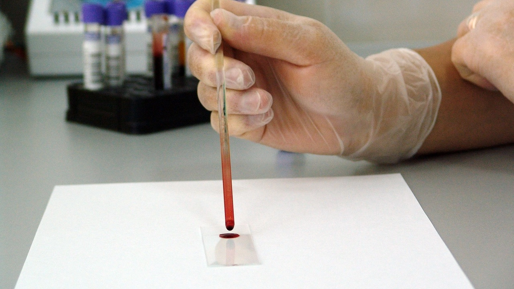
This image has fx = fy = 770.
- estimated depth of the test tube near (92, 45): 24 inches.
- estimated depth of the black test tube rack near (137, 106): 23 inches.
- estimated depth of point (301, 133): 19 inches.
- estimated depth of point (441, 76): 21 inches.
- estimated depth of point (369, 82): 19 inches.
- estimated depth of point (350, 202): 17 inches.
